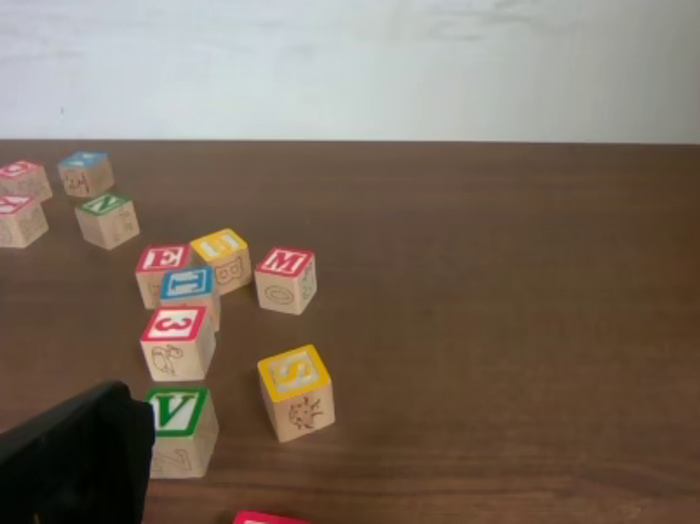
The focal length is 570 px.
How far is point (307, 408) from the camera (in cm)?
28.3
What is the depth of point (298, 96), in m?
0.60
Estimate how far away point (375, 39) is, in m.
0.57
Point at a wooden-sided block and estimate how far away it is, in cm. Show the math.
Location: (187, 429)
Edge pixels: (182, 389), (182, 477)
Size in pixels = 477 - 389 = 88 px
Actual size ≈ 4.1 cm
Depth = focal length × actual size / size in pixels = 570 × 4.1 / 88 = 26.6 cm
